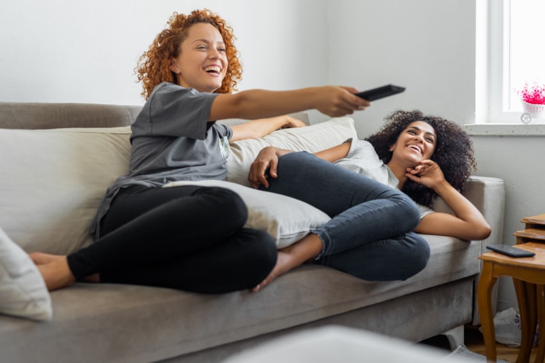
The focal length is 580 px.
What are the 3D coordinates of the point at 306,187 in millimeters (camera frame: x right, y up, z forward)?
(104, -19, 1777)

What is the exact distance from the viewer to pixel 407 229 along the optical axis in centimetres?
168

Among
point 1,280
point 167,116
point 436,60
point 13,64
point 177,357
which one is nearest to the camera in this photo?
point 1,280

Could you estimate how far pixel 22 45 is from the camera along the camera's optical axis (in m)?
1.99

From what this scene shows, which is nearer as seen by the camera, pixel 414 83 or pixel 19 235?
pixel 19 235

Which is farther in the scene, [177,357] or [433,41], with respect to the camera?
[433,41]

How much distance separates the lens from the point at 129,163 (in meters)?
1.71

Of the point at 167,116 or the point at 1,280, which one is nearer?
the point at 1,280

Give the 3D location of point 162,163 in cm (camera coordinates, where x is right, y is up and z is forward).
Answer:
(-30, 5, 157)

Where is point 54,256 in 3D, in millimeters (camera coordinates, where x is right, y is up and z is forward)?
(-494, -169, 1308)

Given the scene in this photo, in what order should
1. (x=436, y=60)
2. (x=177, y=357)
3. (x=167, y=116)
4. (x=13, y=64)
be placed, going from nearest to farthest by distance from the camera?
(x=177, y=357) < (x=167, y=116) < (x=13, y=64) < (x=436, y=60)

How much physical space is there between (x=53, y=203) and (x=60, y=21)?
2.95 feet

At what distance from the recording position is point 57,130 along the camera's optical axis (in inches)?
66.2

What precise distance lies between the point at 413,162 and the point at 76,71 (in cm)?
131

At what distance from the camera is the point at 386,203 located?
1671mm

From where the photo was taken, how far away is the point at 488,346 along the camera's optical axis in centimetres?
179

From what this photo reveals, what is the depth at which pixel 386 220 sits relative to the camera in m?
1.62

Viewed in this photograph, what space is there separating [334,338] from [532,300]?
1.74m

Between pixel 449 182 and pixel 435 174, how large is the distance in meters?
0.08

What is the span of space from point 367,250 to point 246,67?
1411mm

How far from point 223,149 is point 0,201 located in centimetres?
67

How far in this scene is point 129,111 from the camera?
6.39ft

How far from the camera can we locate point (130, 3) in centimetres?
230
